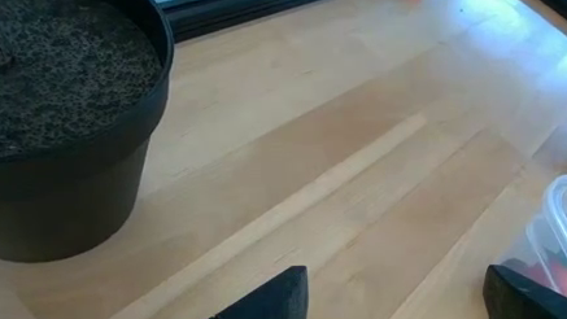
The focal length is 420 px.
The black pot near (34, 206) — how far ahead of the fingertips along the approach axis?
1.7 inches
Where is the black pot near (34, 206) vertically relative to where my hand is pointing, in the wrist camera image?
0.3 inches up
what's the side-to-side gap from the fingers to the black pot near (34, 206)
4.8 inches left
